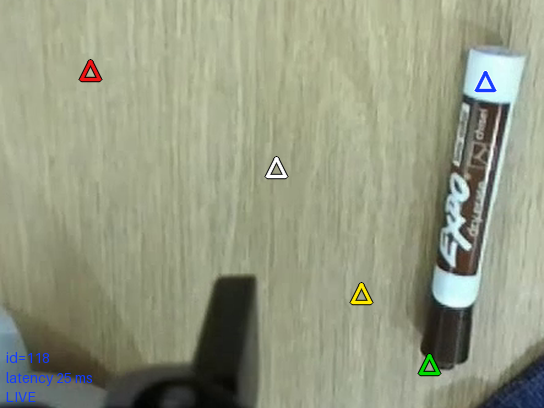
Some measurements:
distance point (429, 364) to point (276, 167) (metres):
0.099
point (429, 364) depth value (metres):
0.343
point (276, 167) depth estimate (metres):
0.315
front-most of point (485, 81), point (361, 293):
point (485, 81)
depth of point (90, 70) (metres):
0.305
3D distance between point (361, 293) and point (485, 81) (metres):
0.093
